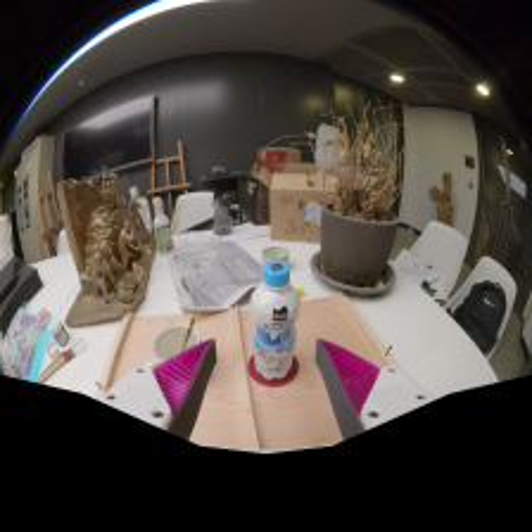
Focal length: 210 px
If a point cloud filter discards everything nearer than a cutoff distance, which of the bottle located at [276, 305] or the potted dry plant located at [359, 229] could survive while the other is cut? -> The potted dry plant.
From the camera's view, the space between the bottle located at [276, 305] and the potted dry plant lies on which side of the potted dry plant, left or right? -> Left.
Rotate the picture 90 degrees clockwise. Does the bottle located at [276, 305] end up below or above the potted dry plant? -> Above.
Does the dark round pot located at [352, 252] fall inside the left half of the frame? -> No.
